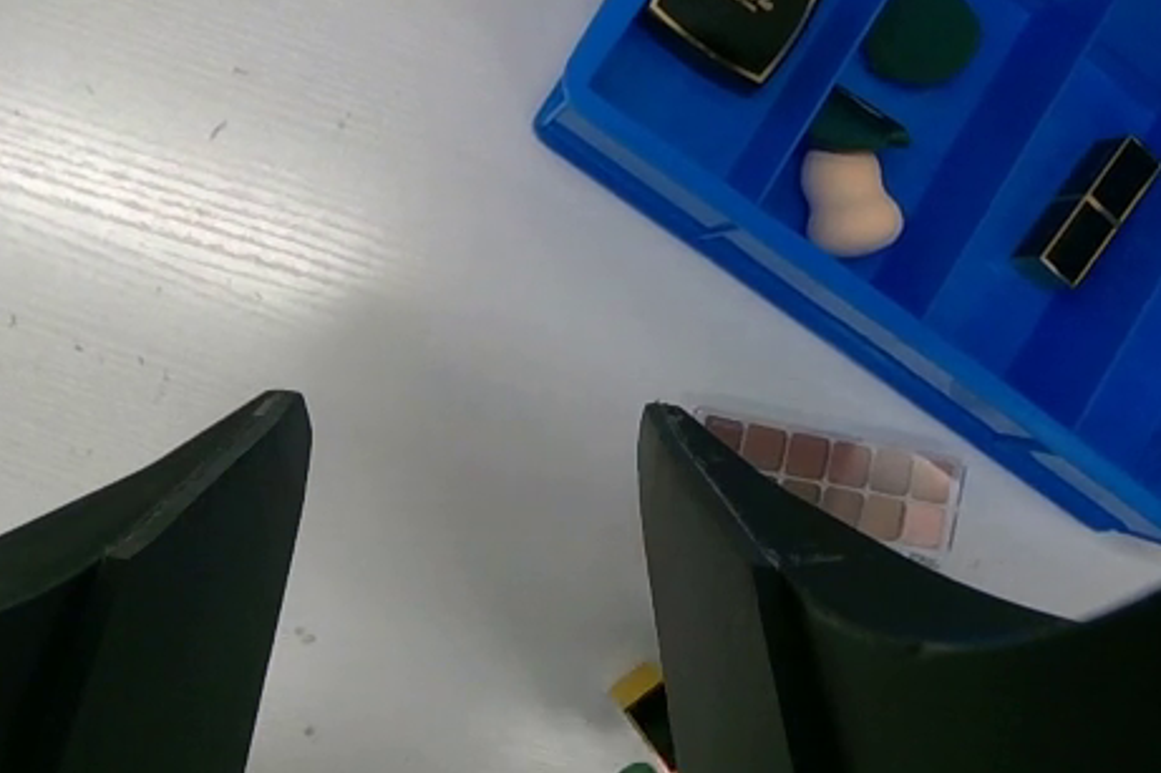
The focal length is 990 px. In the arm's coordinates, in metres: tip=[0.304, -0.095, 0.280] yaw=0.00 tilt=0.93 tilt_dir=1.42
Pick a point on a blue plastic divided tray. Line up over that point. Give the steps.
Blue plastic divided tray: pixel (1147, 394)
Going straight down, the gripper lands at: (369, 369)
Offset right in the image: about 0.367 m
Offset up in the image: about -0.011 m
Image right, in the arm's axes = (cos(yaw), sin(yaw)) = (cos(0.00), sin(0.00)) = (1.000, 0.000)
Image up, in the arm's axes = (-sin(yaw), cos(yaw)) = (0.000, 1.000)
Move = offset right * image right + offset up * image up = 0.367 * (1.000, 0.000) + (-0.011) * (0.000, 1.000) = (0.367, -0.011) m
Target = tip + move = (0.304, -0.095) + (0.367, -0.011) = (0.671, -0.106) m
Distance to move = sqrt(0.367^2 + (-0.011)^2) = 0.367 m
Lined up already (within 0.02 m)? 0.367 >= 0.02, so no
